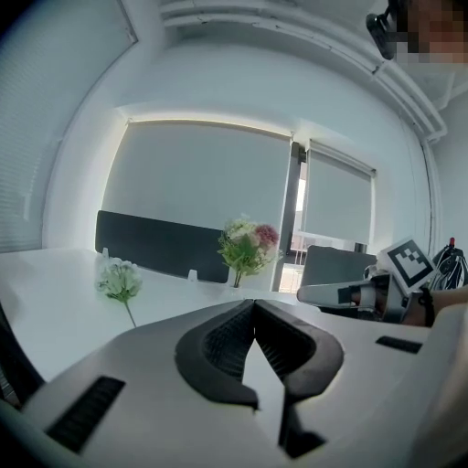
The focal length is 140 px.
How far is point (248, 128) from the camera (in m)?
0.779
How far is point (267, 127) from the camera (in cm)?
78.3
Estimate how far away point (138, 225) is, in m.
0.547
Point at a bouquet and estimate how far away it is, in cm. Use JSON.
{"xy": [247, 247], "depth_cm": 32.4}
